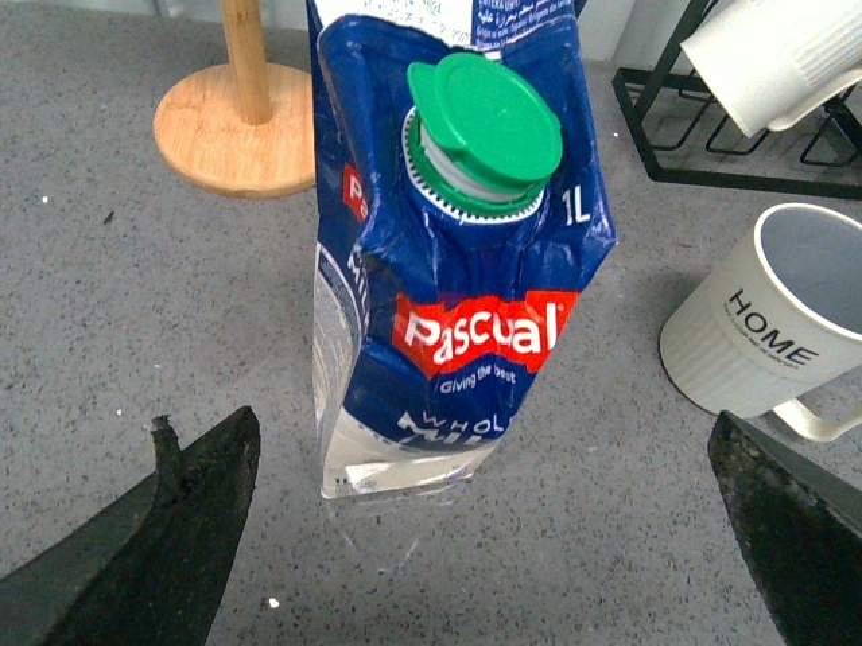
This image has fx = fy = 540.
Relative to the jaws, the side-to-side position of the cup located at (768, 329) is 5.8 in right.
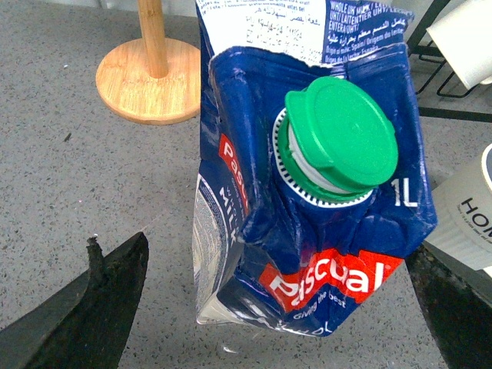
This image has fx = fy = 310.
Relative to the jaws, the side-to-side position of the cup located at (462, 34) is 7.9 in right.
